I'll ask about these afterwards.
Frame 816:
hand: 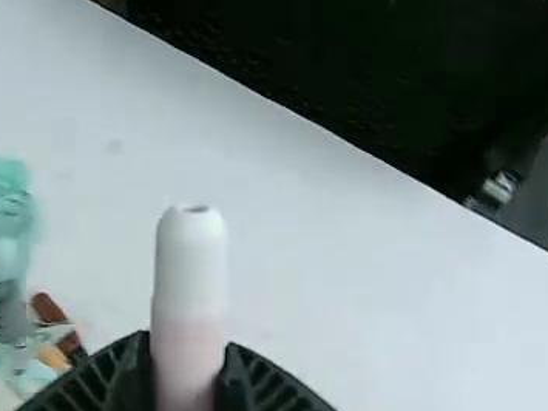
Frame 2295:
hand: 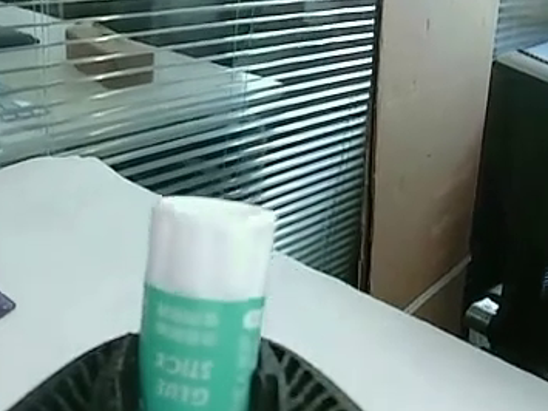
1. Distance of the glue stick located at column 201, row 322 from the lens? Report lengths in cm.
around 12.1cm
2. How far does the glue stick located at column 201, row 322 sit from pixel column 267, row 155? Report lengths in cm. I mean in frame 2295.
around 99.1cm
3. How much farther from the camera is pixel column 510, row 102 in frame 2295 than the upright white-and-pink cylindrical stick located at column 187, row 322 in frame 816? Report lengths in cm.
44.8cm
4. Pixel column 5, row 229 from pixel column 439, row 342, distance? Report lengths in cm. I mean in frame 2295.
around 38.8cm
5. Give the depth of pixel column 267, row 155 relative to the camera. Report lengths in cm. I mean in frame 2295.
around 110.7cm
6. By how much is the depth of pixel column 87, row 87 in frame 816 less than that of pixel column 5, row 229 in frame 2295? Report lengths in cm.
8.5cm
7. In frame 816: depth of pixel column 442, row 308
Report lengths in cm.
around 54.0cm
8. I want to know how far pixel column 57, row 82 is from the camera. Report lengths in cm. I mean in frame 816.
around 52.6cm
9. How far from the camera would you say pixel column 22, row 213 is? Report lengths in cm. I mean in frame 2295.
around 64.8cm
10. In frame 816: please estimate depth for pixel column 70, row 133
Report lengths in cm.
around 50.3cm
